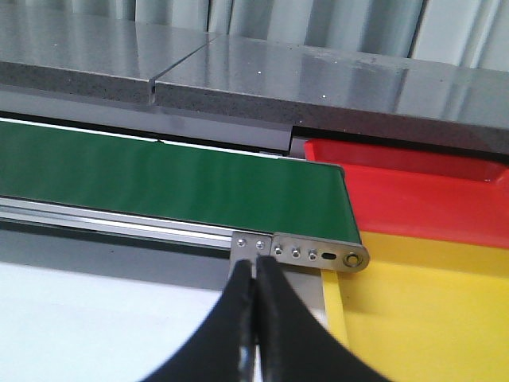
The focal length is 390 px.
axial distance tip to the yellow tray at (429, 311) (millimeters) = 197
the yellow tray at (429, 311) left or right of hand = right
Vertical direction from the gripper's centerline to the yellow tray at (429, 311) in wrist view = down
